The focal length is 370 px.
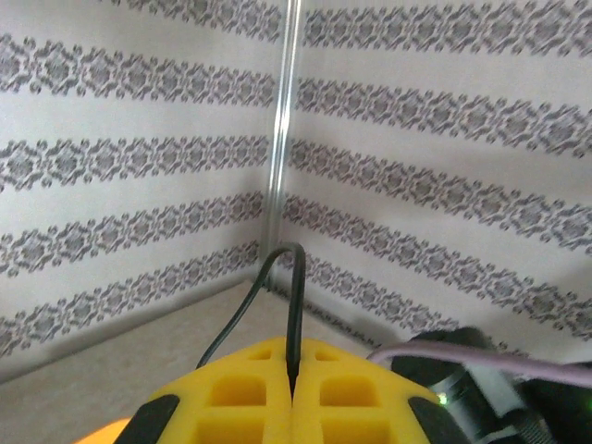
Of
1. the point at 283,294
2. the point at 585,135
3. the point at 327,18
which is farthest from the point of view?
the point at 283,294

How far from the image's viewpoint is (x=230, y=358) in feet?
0.26

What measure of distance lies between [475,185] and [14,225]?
0.73 metres

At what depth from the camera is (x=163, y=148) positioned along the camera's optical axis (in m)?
0.67

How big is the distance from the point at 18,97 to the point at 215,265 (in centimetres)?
49.9

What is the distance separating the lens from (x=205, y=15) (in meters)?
0.65

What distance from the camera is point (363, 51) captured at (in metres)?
0.70

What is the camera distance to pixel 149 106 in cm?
62.7

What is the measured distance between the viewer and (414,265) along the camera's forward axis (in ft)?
2.37

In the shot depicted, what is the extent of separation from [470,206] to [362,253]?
248 mm

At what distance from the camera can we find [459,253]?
66.0 centimetres

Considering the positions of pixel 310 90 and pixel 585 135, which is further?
pixel 310 90

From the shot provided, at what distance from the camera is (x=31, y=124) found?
508 millimetres

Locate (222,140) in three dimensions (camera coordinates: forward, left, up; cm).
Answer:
(76.8, 14.2, 17.9)

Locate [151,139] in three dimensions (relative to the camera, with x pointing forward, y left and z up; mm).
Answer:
(649, 248, 154)

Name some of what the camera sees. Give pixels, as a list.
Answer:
- black cable (294, 296)

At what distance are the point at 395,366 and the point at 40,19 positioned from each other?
0.60m

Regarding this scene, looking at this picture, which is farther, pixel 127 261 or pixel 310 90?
pixel 310 90
